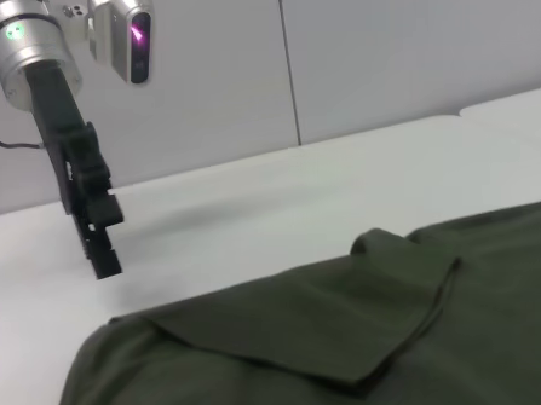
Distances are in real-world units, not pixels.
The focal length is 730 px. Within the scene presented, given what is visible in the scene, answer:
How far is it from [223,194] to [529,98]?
1.492ft

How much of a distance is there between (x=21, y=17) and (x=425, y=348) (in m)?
0.394

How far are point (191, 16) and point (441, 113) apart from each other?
36.4 centimetres

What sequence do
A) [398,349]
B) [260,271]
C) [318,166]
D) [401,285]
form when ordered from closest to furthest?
[398,349]
[401,285]
[260,271]
[318,166]

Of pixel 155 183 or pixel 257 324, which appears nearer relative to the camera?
pixel 257 324

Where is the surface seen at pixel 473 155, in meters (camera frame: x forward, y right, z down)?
(0.796, 0.222, -0.052)

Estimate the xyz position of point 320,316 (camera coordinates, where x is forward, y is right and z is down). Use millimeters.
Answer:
(507, 34, 79)

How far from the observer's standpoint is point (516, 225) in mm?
602

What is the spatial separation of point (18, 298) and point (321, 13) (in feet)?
1.620

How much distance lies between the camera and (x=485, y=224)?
2.015ft

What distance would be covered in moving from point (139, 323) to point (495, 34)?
2.240 ft

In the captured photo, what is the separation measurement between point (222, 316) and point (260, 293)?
0.125 feet

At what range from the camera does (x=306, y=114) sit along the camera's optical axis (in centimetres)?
93.7

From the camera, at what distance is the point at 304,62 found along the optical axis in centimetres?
91.4

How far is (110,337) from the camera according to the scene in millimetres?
515

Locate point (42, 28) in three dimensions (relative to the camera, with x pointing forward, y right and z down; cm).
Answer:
(58.6, -17.8, -13.6)

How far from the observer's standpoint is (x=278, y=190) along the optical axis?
788mm

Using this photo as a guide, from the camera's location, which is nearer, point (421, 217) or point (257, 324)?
point (257, 324)

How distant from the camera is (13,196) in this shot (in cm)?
86.4

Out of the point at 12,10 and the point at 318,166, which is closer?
the point at 12,10

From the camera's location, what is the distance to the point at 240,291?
21.80 inches

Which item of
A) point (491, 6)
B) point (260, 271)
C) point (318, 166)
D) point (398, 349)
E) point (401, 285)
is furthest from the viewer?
point (491, 6)

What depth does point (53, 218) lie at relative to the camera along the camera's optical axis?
81.9 centimetres
